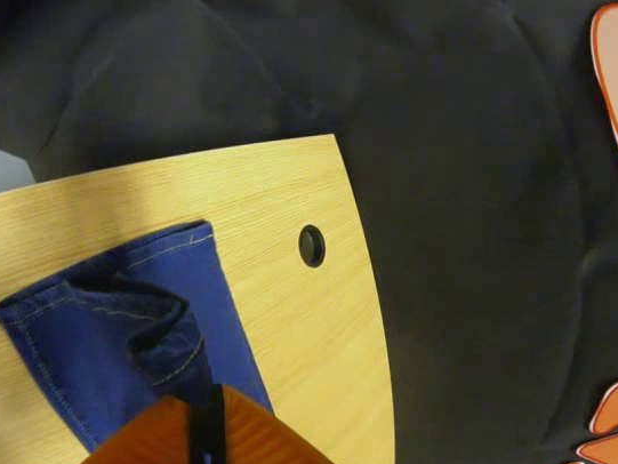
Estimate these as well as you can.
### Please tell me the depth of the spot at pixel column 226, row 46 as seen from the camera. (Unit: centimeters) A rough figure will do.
55 centimeters

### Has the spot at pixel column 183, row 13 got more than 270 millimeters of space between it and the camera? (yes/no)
Yes

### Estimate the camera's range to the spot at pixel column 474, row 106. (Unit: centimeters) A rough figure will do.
41 centimeters

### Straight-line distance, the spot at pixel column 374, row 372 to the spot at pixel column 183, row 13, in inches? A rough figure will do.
32 inches

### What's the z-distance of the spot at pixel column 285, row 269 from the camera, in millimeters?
458 millimeters

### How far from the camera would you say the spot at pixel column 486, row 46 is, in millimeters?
356 millimeters

